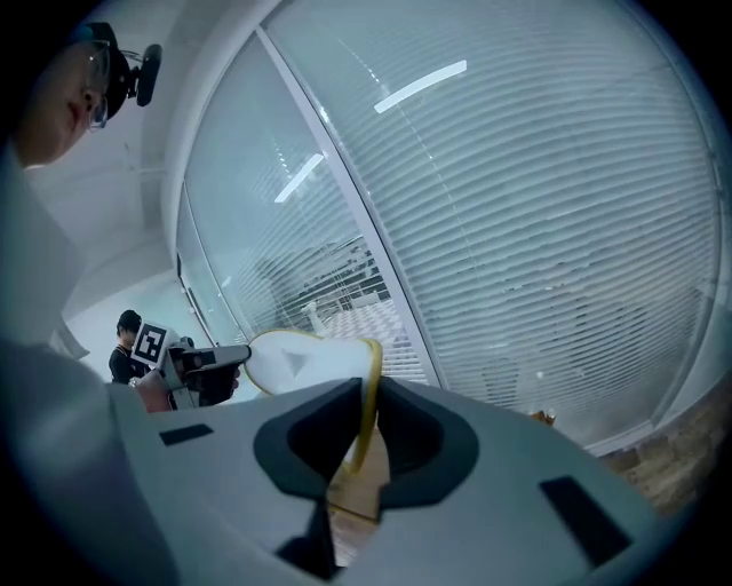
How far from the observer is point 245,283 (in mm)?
732

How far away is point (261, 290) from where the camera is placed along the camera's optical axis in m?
0.69

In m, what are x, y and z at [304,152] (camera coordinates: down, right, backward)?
(-0.383, -0.178, -0.375)

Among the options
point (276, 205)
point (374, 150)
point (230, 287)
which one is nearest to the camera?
point (374, 150)

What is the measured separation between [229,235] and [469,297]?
0.98m

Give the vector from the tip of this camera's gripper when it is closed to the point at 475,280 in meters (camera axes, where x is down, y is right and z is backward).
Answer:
(-0.080, 0.226, -0.221)

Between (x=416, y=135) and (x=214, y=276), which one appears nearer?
(x=416, y=135)

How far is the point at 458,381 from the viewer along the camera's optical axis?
430mm

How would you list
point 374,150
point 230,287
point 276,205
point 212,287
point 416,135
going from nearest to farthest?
point 416,135, point 374,150, point 276,205, point 230,287, point 212,287

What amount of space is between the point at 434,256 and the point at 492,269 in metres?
0.12

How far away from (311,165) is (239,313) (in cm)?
92.0

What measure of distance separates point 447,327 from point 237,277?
0.95 meters

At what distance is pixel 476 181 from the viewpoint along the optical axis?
25.8cm

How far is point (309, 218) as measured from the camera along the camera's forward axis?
451 millimetres

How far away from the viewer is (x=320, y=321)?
58.8 centimetres

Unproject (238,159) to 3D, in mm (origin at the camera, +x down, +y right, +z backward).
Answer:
(-529, -520, -477)

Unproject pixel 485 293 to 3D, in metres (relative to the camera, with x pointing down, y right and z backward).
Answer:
(0.000, 0.244, -0.326)

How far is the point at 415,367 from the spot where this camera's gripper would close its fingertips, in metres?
0.43

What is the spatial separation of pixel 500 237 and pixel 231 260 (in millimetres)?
1046

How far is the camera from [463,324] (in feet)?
1.21

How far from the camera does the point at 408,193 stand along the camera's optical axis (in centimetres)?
32.3

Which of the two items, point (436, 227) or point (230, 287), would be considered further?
point (230, 287)

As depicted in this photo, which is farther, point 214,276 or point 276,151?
point 214,276

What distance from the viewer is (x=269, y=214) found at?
510mm

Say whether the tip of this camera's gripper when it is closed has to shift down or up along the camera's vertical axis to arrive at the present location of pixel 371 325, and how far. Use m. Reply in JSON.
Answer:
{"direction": "down", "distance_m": 0.040}

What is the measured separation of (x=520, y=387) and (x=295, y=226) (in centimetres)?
80.4

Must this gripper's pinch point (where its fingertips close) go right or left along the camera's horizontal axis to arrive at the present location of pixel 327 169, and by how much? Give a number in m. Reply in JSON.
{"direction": "left", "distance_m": 0.099}
